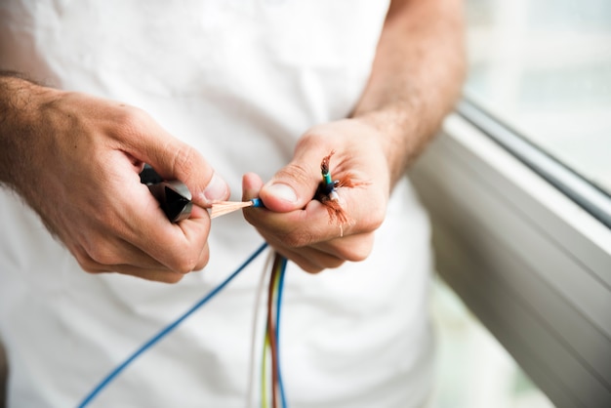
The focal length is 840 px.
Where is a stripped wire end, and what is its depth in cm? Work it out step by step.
Position in the image: (231, 206)
Edge pixels: (210, 211), (262, 201)
Size in the image = √((262 − 210)² + (211 − 201)²) = 53 px
Real size ≈ 3.7 cm
Depth = focal length × real size ÷ size in the image = 840 × 3.7 ÷ 53 = 58.6 cm
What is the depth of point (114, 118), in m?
0.601
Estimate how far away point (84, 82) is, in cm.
70.7
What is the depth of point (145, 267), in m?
0.648
